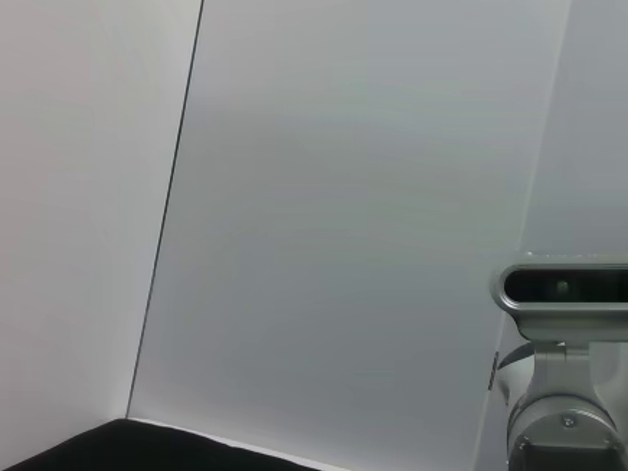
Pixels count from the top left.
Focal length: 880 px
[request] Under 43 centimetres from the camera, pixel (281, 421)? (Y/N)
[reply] N.
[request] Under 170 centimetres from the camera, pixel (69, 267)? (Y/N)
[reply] Y.
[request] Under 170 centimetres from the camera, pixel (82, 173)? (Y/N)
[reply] Y.
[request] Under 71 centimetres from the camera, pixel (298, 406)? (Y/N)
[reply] N.
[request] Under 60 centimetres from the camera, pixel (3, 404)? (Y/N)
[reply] N.
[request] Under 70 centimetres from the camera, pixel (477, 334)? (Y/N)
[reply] N.
